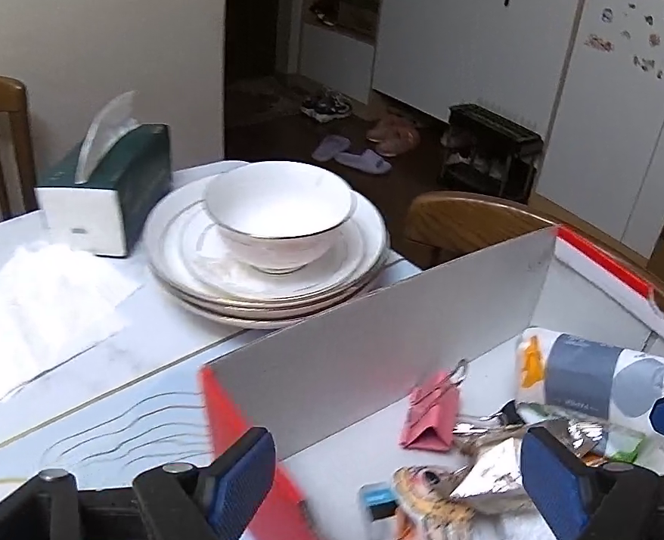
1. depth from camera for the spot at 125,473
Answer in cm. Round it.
That's 33 centimeters.
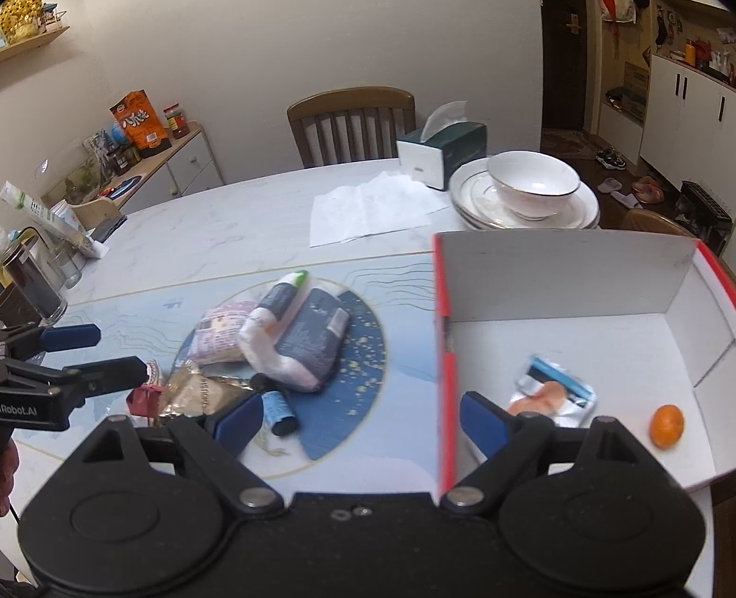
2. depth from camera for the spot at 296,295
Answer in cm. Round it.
That's 33 centimeters.
